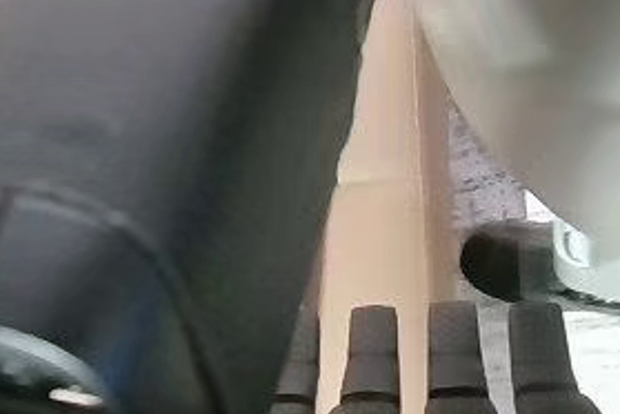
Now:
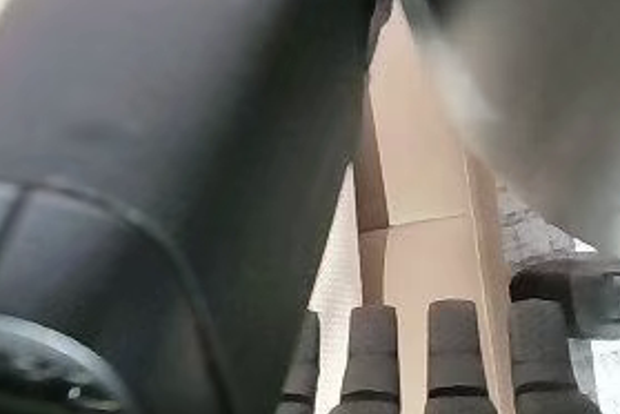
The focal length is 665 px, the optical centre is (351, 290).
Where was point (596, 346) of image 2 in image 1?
hidden
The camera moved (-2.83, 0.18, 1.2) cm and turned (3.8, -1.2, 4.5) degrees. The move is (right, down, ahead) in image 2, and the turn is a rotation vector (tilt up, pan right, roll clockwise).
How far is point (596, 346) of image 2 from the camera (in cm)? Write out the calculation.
Match in image 1: hidden, so can't triangulate
Depth by eye ≈ 55.5 cm
